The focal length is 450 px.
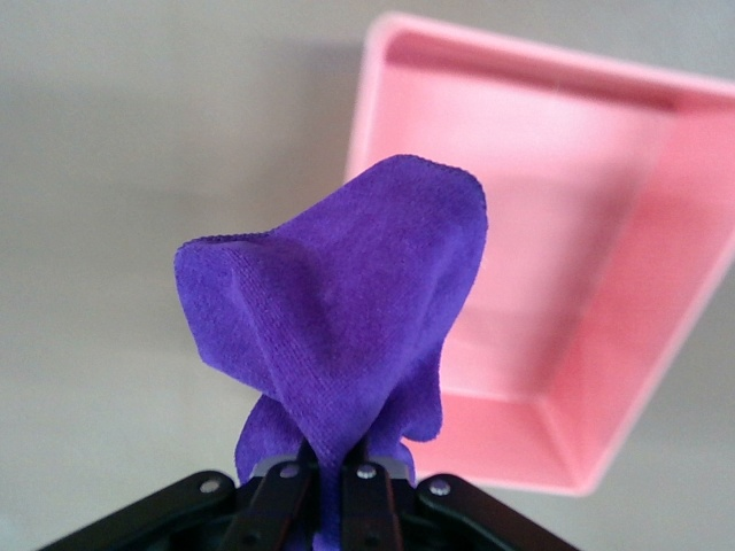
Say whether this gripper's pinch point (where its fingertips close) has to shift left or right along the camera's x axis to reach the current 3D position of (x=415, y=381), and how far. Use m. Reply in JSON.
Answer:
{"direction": "right", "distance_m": 0.026}

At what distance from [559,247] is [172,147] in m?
0.325

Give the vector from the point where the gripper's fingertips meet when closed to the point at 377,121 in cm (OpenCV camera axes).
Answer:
(1.6, -17.6, 16.7)

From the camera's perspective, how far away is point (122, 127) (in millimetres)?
333

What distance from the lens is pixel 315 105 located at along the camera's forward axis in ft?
1.073

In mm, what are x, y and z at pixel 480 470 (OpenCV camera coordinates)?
(94, 164, 377)

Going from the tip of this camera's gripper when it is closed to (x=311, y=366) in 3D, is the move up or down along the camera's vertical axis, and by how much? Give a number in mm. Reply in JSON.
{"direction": "up", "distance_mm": 34}

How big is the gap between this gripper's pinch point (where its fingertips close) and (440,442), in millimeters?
258

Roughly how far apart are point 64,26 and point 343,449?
0.349 meters

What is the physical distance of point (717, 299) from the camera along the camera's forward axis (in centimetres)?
40.2

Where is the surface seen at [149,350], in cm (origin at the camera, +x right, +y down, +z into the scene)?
(-21.5, 7.1, 43.0)

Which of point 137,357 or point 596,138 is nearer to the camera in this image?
point 596,138

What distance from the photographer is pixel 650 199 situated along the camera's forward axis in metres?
0.343

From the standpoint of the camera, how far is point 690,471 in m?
0.507

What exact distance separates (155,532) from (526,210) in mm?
338

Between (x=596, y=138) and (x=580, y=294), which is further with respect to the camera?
(x=580, y=294)

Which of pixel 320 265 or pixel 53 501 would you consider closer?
pixel 320 265

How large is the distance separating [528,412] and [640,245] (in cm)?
19.6

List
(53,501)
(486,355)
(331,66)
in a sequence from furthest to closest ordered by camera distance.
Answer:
(53,501)
(486,355)
(331,66)

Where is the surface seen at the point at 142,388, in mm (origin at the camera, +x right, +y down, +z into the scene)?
(-233, 114, 453)

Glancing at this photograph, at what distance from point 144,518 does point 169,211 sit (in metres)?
0.309

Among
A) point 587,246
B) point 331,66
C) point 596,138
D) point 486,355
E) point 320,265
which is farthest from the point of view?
point 486,355

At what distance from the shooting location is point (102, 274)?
1.284ft

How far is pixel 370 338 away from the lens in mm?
132

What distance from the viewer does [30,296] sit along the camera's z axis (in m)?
0.402

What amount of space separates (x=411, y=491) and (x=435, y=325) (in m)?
0.057

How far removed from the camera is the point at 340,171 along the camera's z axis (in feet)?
1.147
